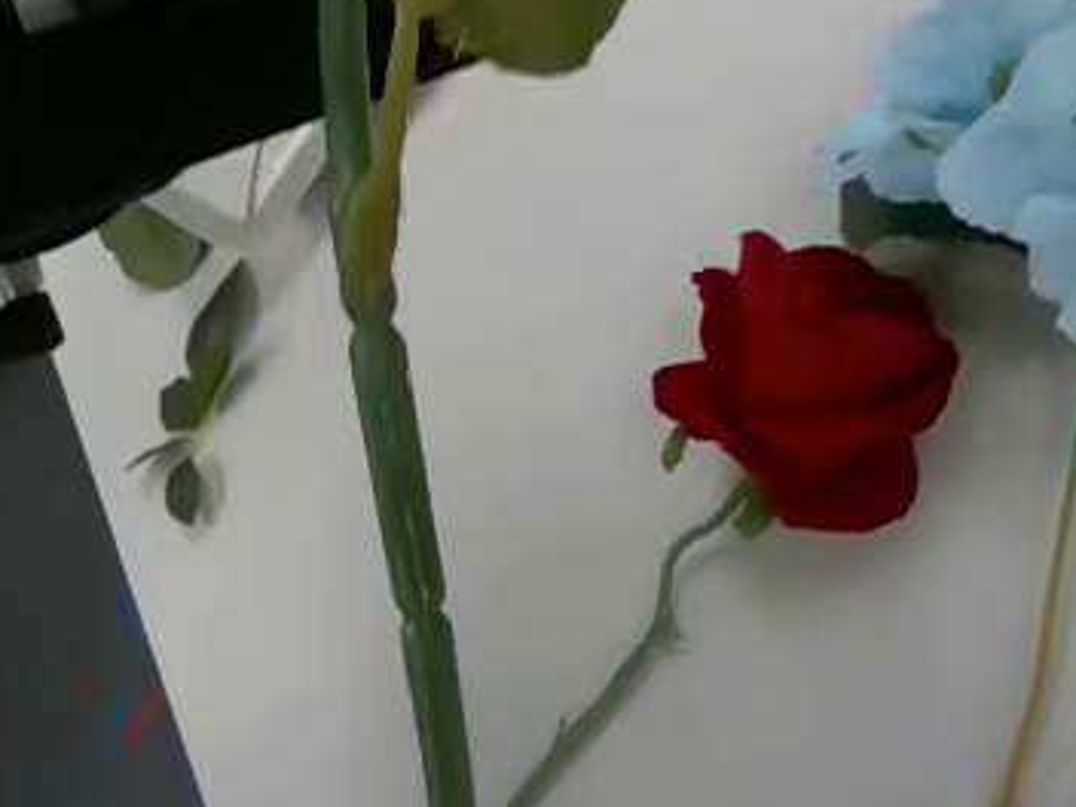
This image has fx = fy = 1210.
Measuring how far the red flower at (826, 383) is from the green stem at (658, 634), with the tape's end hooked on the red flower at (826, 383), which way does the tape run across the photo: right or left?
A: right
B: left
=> B
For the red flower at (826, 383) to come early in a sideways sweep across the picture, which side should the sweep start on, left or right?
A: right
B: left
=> A
